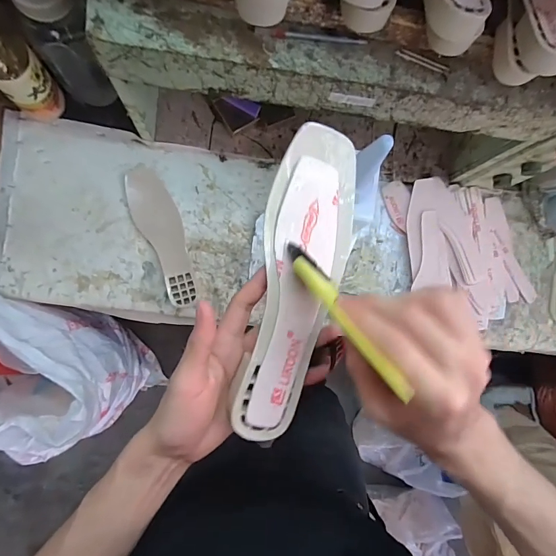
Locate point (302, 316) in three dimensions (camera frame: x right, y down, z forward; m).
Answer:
(0.020, 0.032, 0.305)

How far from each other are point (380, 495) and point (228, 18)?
1.52 meters

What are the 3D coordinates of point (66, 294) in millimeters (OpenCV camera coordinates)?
(-362, 30, 663)

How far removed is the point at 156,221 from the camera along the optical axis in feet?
2.21

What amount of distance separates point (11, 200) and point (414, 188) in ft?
2.29

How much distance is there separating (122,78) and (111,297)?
1.155 ft

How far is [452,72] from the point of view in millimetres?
461

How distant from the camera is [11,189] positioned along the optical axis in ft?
2.14

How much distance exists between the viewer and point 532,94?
0.47 meters

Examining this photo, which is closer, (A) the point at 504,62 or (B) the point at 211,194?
(A) the point at 504,62

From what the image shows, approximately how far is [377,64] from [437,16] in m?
0.09

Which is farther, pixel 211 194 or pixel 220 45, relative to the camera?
pixel 211 194

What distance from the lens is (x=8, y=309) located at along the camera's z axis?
642 mm

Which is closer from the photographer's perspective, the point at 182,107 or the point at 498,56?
the point at 498,56

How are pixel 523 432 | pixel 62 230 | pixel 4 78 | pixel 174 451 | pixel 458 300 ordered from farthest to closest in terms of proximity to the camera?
pixel 523 432 > pixel 62 230 > pixel 4 78 > pixel 174 451 > pixel 458 300

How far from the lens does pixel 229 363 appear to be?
30.0cm

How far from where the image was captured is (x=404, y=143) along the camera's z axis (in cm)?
72.7

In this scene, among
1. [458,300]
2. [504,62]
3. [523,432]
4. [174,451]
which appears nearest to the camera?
[458,300]

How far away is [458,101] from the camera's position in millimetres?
464

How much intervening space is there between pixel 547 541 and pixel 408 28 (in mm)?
502

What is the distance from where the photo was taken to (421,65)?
1.479 feet

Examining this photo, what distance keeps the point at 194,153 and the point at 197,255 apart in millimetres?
178

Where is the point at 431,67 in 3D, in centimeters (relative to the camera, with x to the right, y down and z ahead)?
(18.2, -24.7, 45.6)
